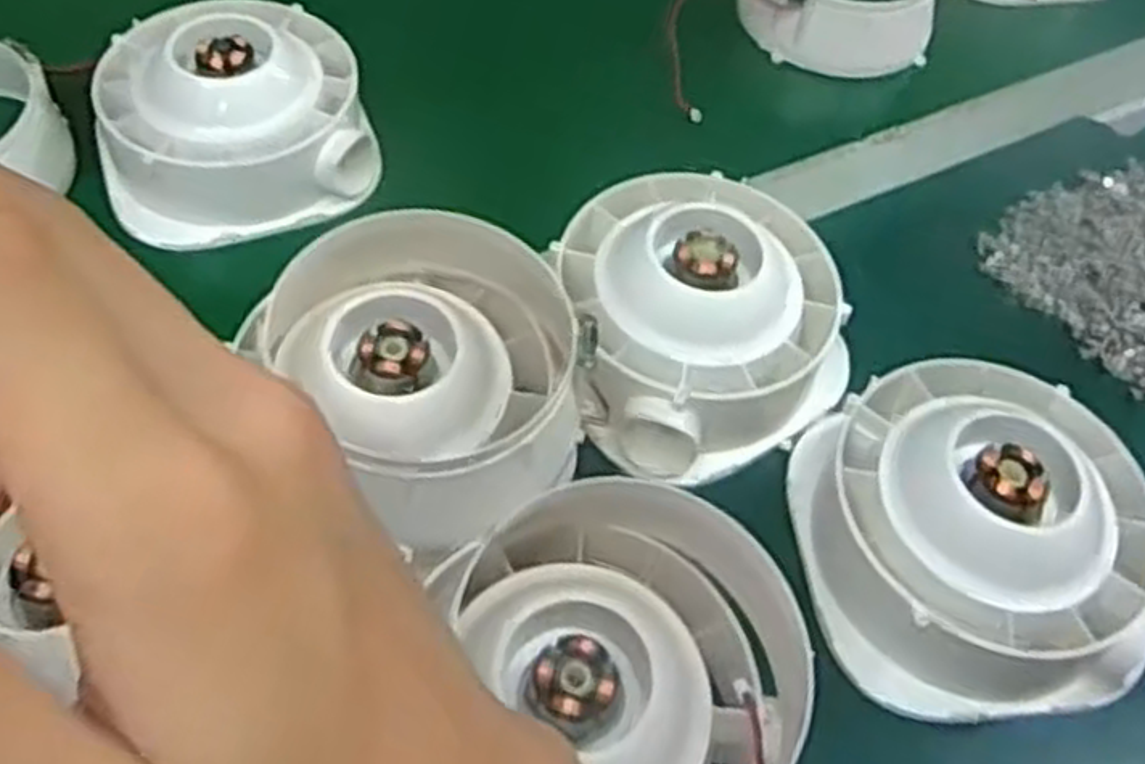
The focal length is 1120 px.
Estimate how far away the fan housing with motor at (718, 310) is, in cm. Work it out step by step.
Edge pixels: (692, 172), (692, 487)
True size ≈ 14.5 cm
Size in pixels = 487 − 172 = 315 px
Distance from the camera = focal length × true size ÷ size in pixels = 1120 × 14.5 ÷ 315 = 51.6 cm
